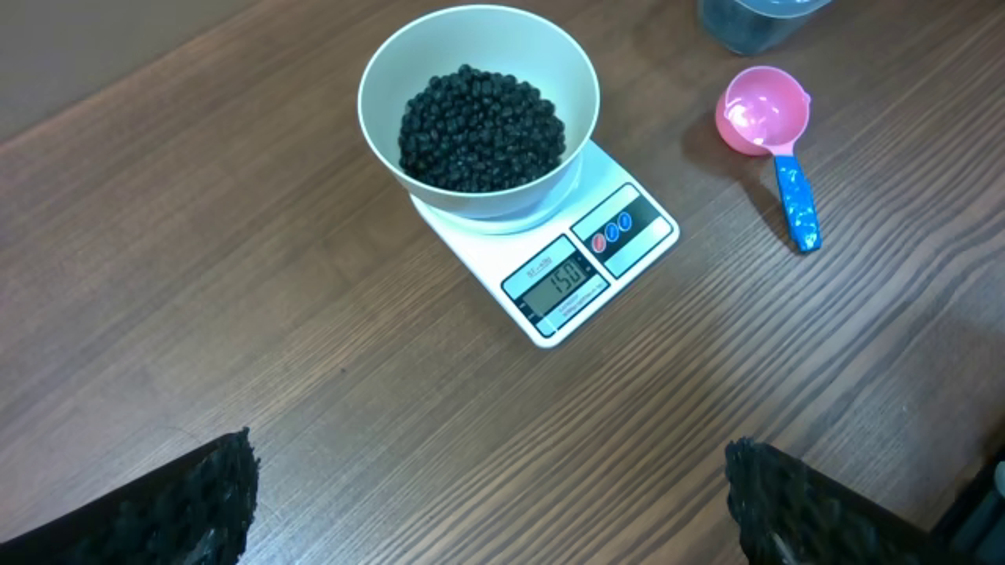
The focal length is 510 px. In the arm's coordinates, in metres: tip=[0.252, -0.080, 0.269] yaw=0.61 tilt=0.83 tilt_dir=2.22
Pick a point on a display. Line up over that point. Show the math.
Display: at (567, 277)
Where the gripper would land: (519, 476)
Error right in the picture ≈ 0.038 m
Error up in the picture ≈ 0.143 m
Picture right, in the arm's axes = (cos(yaw), sin(yaw)) = (cos(0.61), sin(0.61)) = (0.820, 0.573)
Picture up, in the arm's axes = (-sin(yaw), cos(yaw)) = (-0.573, 0.820)
Move = error right · picture right + error up · picture up = 0.038 · (0.820, 0.573) + 0.143 · (-0.573, 0.820) = (-0.051, 0.139) m
Goal = tip + move = (0.252, -0.080) + (-0.051, 0.139) = (0.201, 0.059) m
Length of the move = √((-0.051)² + 0.139²) = 0.148 m
Lined up already (within 0.02 m)? 0.148 ≥ 0.02, so no
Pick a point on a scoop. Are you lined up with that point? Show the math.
Scoop: at (762, 112)
Where the gripper would land: (519, 476)
Error right in the picture ≈ 0.208 m
Error up in the picture ≈ 0.291 m
Picture right, in the arm's axes = (cos(yaw), sin(yaw)) = (cos(0.61), sin(0.61)) = (0.820, 0.573)
Picture up, in the arm's axes = (-sin(yaw), cos(yaw)) = (-0.573, 0.820)
Move = error right · picture right + error up · picture up = 0.208 · (0.820, 0.573) + 0.291 · (-0.573, 0.820) = (0.004, 0.358) m
Goal = tip + move = (0.252, -0.080) + (0.004, 0.358) = (0.256, 0.278) m
Length of the move = √(0.004² + 0.358²) = 0.358 m
Lined up (within 0.02 m)? 0.358 ≥ 0.02, so no
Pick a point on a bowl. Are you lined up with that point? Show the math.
Bowl: at (497, 38)
Where the gripper would land: (519, 476)
Error right in the picture ≈ -0.016 m
Error up in the picture ≈ 0.320 m
Picture right, in the arm's axes = (cos(yaw), sin(yaw)) = (cos(0.61), sin(0.61)) = (0.820, 0.573)
Picture up, in the arm's axes = (-sin(yaw), cos(yaw)) = (-0.573, 0.820)
Move = error right · picture right + error up · picture up = -0.016 · (0.820, 0.573) + 0.320 · (-0.573, 0.820) = (-0.196, 0.253) m
Goal = tip + move = (0.252, -0.080) + (-0.196, 0.253) = (0.056, 0.173) m
Length of the move = √((-0.196)² + 0.253²) = 0.320 m
Lined up (within 0.02 m)? 0.320 ≥ 0.02, so no
